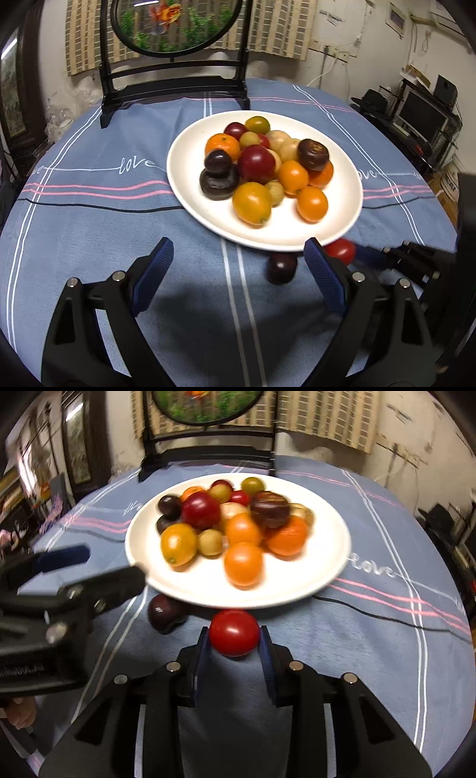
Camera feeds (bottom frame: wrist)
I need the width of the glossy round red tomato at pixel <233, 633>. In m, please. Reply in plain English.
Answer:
It measures about 0.032 m.
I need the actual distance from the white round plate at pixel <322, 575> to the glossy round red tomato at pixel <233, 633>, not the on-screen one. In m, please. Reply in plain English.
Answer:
0.087 m or so.
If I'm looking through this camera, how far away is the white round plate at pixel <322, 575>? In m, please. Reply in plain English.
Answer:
Somewhere near 0.140 m.
